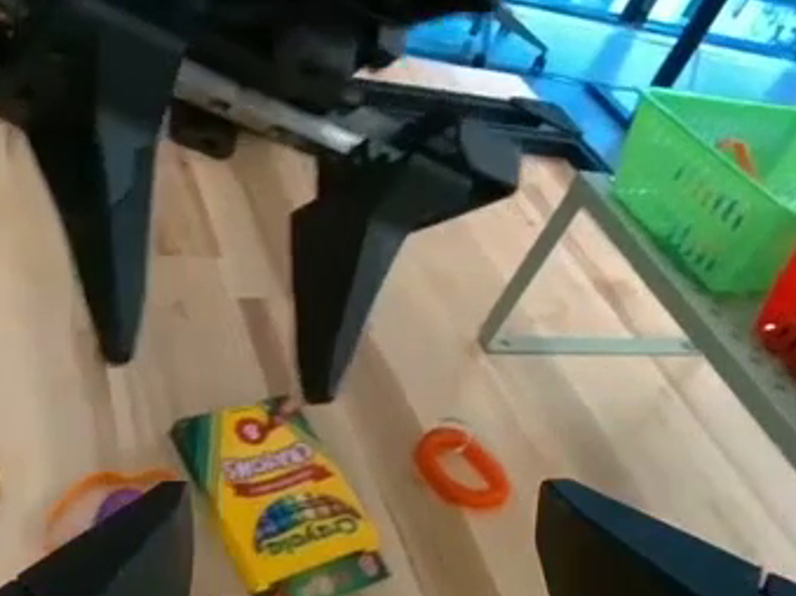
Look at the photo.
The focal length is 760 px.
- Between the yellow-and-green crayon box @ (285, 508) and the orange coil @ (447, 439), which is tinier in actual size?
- the orange coil
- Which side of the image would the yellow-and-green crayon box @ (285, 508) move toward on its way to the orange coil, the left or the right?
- right
